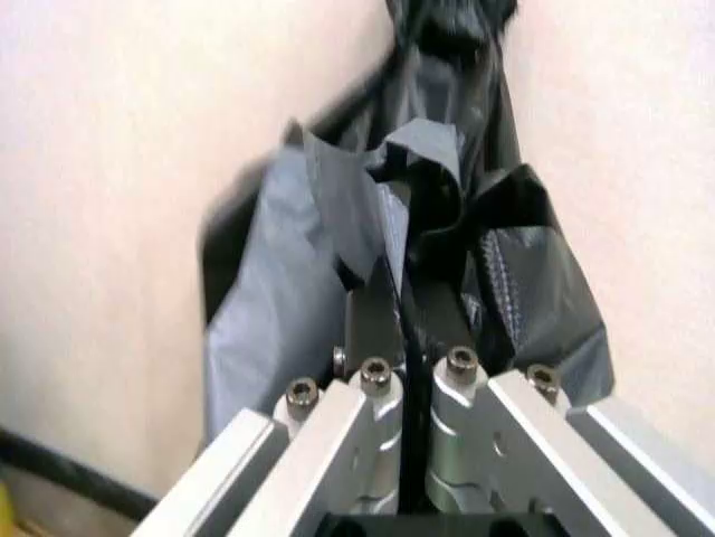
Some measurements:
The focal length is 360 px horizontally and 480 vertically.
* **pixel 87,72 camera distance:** 33.1 centimeters.
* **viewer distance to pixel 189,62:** 30.4 centimeters.
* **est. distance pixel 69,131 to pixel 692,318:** 55.5 centimeters.
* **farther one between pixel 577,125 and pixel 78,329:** Pixel 78,329.
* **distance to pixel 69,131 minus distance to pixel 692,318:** 8.9 centimeters.
